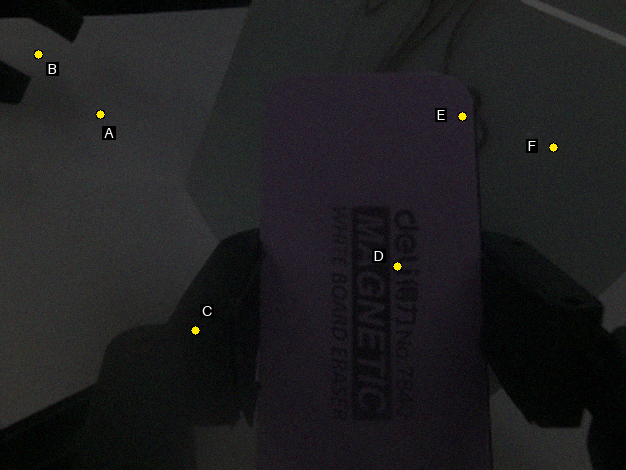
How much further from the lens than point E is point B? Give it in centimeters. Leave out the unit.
29.9
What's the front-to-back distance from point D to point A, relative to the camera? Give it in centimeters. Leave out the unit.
25.0
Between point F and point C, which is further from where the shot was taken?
point F
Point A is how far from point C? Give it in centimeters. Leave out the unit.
32.1
